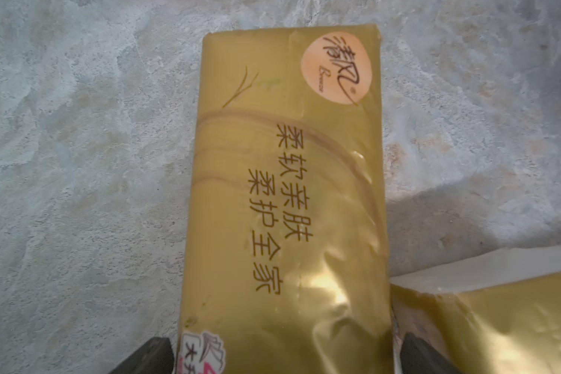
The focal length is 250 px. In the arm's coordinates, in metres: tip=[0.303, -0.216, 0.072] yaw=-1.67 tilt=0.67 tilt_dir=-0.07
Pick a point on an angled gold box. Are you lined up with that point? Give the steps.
Angled gold box: pixel (289, 201)
Spot straight below the gripper: (290, 343)
Offset right in the image ~ 0.000 m
Offset up in the image ~ 0.048 m
Image right, in the arm's axes = (cos(yaw), sin(yaw)) = (cos(-1.67), sin(-1.67)) = (-0.099, -0.995)
Image up, in the arm's axes = (-sin(yaw), cos(yaw)) = (0.995, -0.099)
Move = offset right * image right + offset up * image up = 0.000 * (-0.099, -0.995) + 0.048 * (0.995, -0.099) = (0.048, -0.005) m
New position = tip + move = (0.303, -0.216) + (0.048, -0.005) = (0.351, -0.221) m
Length of the move = sqrt(0.048**2 + (-0.005)**2) = 0.048 m
Lined up (within 0.02 m)? 0.048 >= 0.02, so no
